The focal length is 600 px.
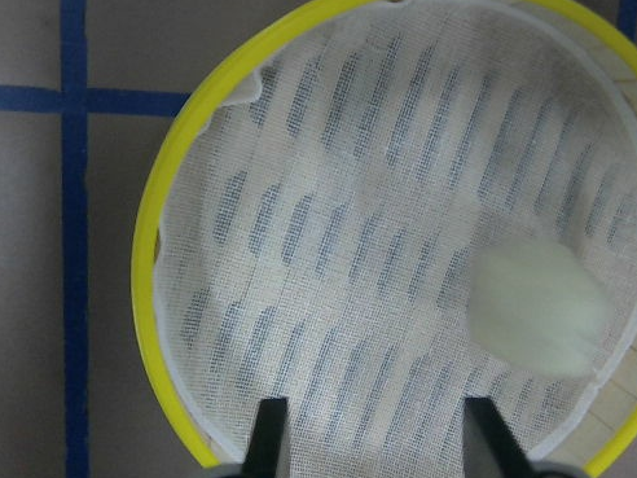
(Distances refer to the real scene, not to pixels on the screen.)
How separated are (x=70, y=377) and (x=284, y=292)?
0.10 m

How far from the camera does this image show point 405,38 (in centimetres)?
23.1

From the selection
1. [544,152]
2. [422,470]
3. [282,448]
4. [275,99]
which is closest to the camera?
[282,448]

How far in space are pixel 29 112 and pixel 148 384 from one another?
12.7cm

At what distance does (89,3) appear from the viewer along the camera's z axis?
9.26 inches

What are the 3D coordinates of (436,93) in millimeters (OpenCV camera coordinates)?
(48, -59, 240)

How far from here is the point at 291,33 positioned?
0.641 feet

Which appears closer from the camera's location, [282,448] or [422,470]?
[282,448]

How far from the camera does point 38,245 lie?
25.3 centimetres

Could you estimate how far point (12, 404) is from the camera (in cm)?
26.6

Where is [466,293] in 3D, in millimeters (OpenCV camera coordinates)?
(65, 24, 262)

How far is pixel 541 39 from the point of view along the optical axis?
23.3cm

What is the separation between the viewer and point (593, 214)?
259 millimetres

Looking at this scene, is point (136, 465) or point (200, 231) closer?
point (200, 231)

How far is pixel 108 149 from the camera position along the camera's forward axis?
0.25 m

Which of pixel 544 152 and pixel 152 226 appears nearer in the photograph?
pixel 152 226

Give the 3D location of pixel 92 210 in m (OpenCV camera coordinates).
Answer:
(-0.095, -0.012, 0.253)

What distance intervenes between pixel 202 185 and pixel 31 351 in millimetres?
110

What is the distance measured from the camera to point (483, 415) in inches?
5.74

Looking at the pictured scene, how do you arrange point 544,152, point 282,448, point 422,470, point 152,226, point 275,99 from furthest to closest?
point 422,470 → point 544,152 → point 275,99 → point 152,226 → point 282,448

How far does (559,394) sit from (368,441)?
91mm

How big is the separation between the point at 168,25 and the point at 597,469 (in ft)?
0.86

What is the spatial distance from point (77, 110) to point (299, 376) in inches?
5.63
